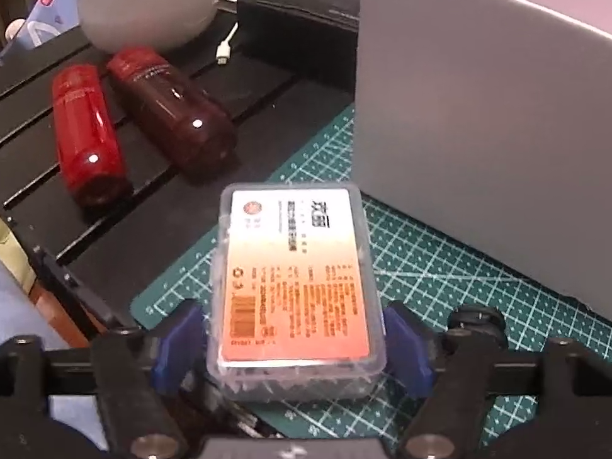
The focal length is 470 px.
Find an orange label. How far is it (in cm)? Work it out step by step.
Position in the image: (295, 292)
Edge pixels: (227, 276), (359, 274)
Apparent span = √((359 - 227)² + (276 - 274)²) = 132 px
True span ≈ 4.0 cm
Distance from the camera = focal length × true span / apparent span = 470 × 4.0 / 132 = 14.2 cm
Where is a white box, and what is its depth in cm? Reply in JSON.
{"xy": [561, 104], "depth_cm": 13.4}
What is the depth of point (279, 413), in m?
0.15
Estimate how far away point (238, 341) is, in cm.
12.5
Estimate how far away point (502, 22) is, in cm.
13.1
